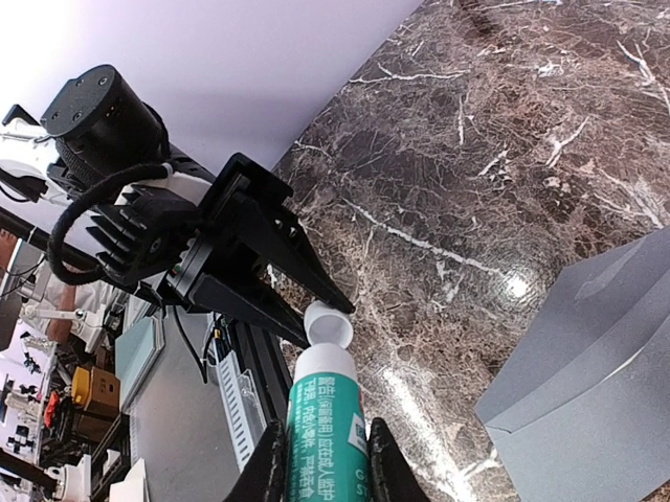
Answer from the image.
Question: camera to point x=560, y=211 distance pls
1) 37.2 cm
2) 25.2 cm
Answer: 2

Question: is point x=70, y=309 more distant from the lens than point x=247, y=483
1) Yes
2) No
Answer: 1

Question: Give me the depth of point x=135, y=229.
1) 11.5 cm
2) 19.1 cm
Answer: 1

